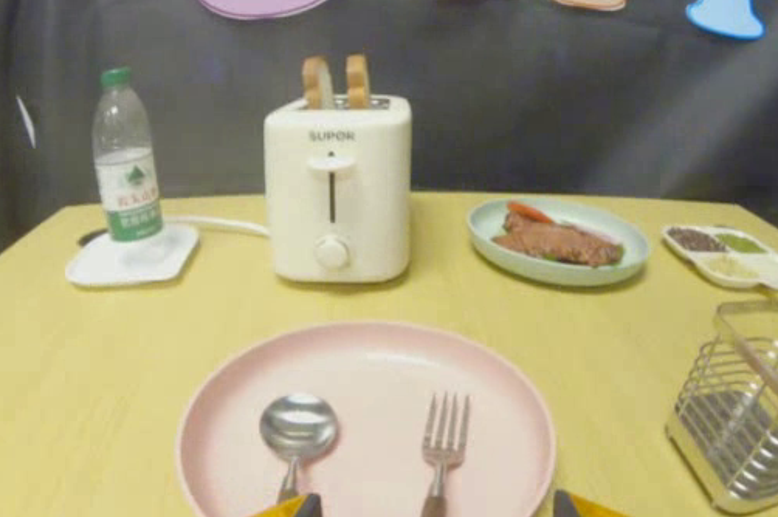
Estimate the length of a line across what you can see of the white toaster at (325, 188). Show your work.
Actual span ≈ 12.2 cm
Edges: (265, 188), (408, 188)
Apparent span = 408 − 265 = 143 px
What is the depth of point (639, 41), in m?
0.701
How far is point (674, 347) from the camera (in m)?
0.411
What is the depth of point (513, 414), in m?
0.305
